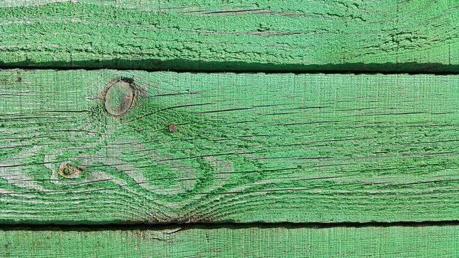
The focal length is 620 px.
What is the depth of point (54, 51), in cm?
47.3
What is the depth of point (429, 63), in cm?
48.9
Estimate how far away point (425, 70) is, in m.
0.490
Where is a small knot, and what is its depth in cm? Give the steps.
Position in the image: (118, 97)
Edges: (110, 114), (126, 80)
Span in pixels = √((126 - 110)² + (114 - 80)²) = 38 px
Actual span ≈ 2.9 cm
Distance = focal length × actual span / span in pixels = 620 × 2.9 / 38 = 47.3 cm
